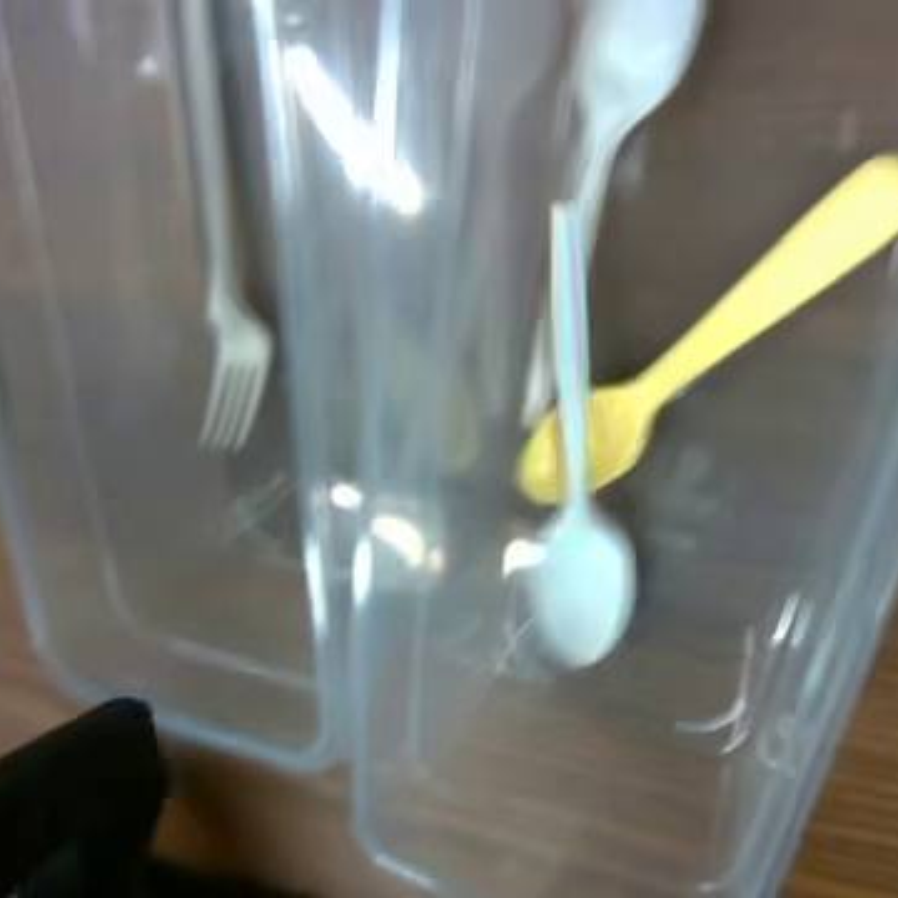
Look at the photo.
Input: Hooking the pale yellow utensil at (869,210) and towing it leftward across the picture would take it which way, toward the centre or away from the centre?
Output: Toward the centre
Input: If every pixel's y is replaced by the image height minus y, which side of the white spoon at (647,38) does the pale yellow utensil at (869,210) land on, left or right?
Output: Right
